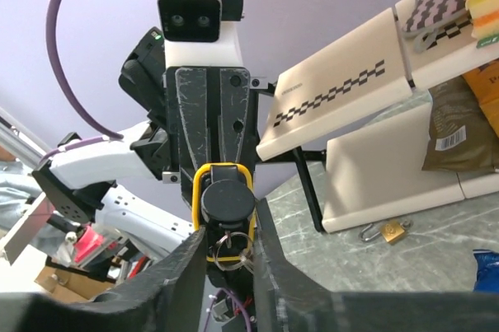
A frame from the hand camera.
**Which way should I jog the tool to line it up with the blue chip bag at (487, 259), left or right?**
I'd say right.

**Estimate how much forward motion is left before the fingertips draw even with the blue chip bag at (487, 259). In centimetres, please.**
11.2 cm more.

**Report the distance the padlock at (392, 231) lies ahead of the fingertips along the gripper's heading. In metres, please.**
About 0.209 m along the axis.

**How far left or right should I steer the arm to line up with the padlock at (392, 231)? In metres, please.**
It comes to 0.245 m right.

